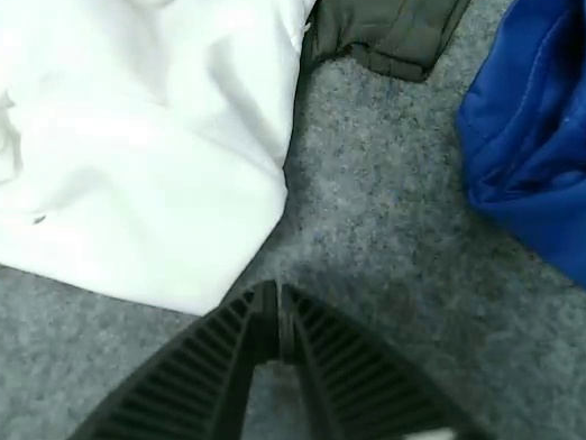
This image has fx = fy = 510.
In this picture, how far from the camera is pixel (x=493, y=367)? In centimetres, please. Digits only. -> 15.4
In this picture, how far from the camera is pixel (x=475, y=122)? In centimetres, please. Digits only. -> 16.1
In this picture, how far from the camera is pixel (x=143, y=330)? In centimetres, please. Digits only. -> 15.0
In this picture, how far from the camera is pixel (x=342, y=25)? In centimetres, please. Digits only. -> 16.1
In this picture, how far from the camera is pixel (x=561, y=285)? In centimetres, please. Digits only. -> 16.1
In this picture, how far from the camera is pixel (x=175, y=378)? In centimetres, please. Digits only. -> 9.3
